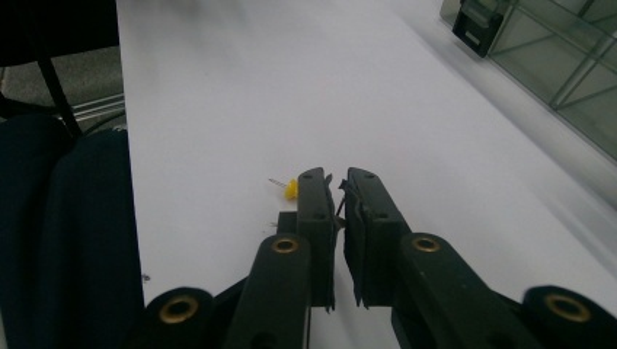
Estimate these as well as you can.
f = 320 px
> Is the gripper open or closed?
The gripper is nearly closed, with a narrow gap between its fingers.
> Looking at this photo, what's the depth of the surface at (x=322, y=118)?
0.165 meters
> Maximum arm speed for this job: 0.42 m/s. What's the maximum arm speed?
0.42 m/s
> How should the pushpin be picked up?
By its plastic head, avoiding the sharp point.
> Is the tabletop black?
No, it's white.
